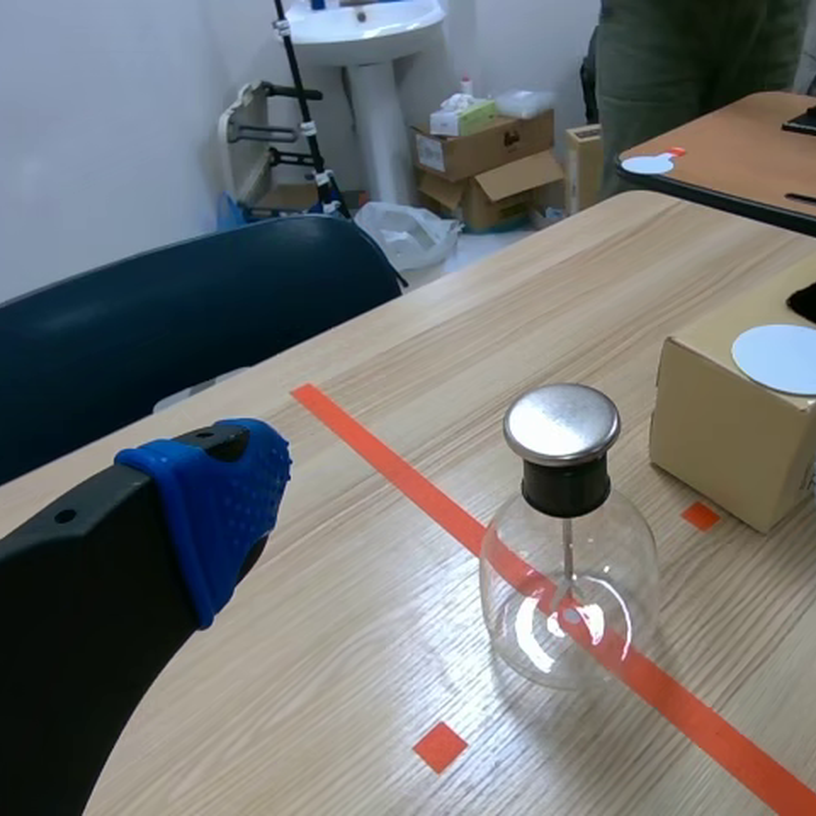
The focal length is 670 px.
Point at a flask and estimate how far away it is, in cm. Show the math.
Location: (565, 583)
Edges: (483, 538), (649, 532)
Apparent size = sqrt((649 - 483)^2 + (538 - 532)^2) = 166 px
True size ≈ 8.2 cm
Distance = focal length * true size / apparent size = 670 * 8.2 / 166 = 33.1 cm
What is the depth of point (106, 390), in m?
0.598
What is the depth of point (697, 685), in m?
0.347
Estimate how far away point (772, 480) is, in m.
0.393
